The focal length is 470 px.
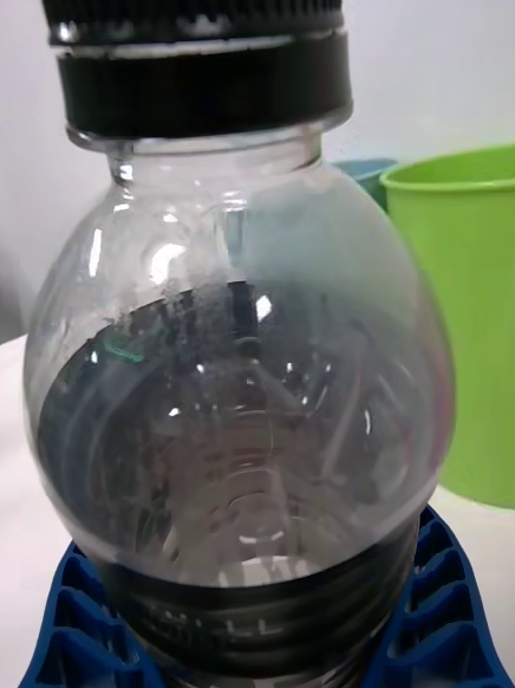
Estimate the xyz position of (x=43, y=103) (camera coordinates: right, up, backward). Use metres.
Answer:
(-0.388, 0.435, -0.837)

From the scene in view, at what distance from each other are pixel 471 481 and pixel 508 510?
3.1 centimetres

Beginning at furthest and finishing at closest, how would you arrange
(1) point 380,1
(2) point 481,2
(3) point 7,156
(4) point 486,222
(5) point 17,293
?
(5) point 17,293 > (3) point 7,156 > (1) point 380,1 > (2) point 481,2 > (4) point 486,222

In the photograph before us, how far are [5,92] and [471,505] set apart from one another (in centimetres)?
107.5

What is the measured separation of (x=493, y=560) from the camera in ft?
0.952

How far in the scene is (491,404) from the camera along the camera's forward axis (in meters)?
0.294

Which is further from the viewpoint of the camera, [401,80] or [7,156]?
[7,156]

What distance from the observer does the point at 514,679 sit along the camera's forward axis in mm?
230

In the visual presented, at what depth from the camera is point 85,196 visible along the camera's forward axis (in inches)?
34.61

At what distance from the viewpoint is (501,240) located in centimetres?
24.6

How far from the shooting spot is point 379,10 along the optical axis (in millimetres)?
385

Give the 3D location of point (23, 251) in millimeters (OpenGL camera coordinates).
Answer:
(-628, 249, -1243)

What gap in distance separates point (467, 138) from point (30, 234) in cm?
107.8

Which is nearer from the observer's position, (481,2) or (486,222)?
(486,222)

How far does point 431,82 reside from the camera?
382mm

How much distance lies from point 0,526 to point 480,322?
425 millimetres

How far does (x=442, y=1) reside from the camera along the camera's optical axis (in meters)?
0.353

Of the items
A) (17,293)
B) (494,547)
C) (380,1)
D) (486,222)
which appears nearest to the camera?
(486,222)

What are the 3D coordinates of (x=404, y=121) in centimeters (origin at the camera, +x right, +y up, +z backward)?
(13.1, 19.9, -41.2)

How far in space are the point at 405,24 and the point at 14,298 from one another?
1.430 m

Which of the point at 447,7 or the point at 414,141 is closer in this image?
the point at 447,7

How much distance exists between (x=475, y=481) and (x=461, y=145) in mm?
272

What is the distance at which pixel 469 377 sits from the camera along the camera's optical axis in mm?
295
